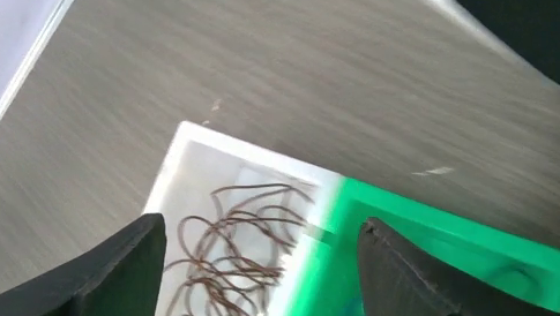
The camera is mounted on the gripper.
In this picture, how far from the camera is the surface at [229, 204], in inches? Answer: I'd estimate 16 in.
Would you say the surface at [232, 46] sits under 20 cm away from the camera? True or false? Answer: False.
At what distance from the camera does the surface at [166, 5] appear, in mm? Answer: 476 mm from the camera.
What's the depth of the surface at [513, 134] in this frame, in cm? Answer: Depth: 32 cm.
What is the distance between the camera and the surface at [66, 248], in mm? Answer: Roughly 453 mm.
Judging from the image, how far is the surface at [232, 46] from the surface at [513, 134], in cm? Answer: I get 23 cm.
